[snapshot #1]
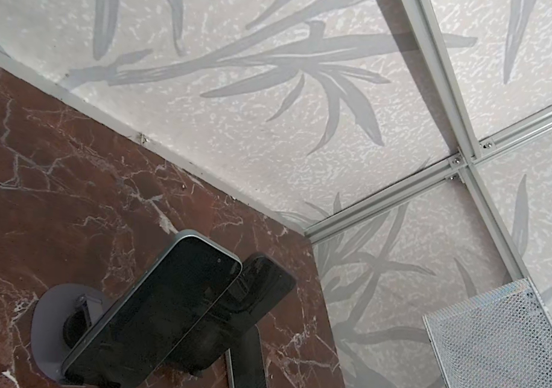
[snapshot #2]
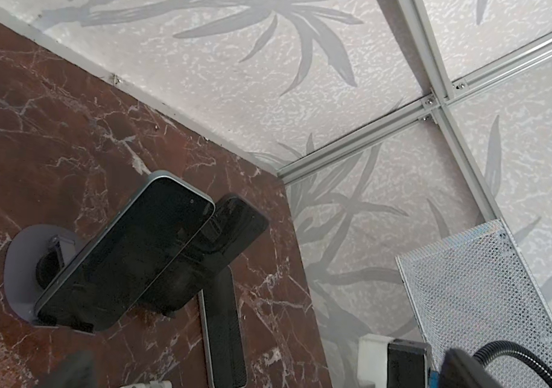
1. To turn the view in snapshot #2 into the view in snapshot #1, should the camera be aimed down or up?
Up
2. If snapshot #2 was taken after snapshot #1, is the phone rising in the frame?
Yes
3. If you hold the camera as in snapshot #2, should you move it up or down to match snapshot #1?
Up
